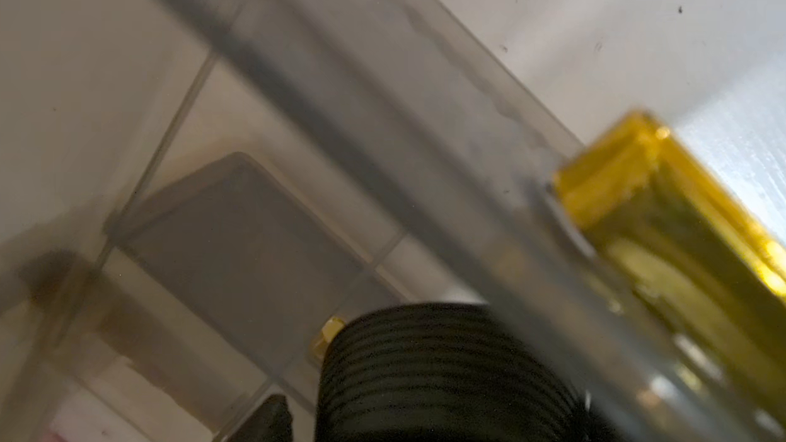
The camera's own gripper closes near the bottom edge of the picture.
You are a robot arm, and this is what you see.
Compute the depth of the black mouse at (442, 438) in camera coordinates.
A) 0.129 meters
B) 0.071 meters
B
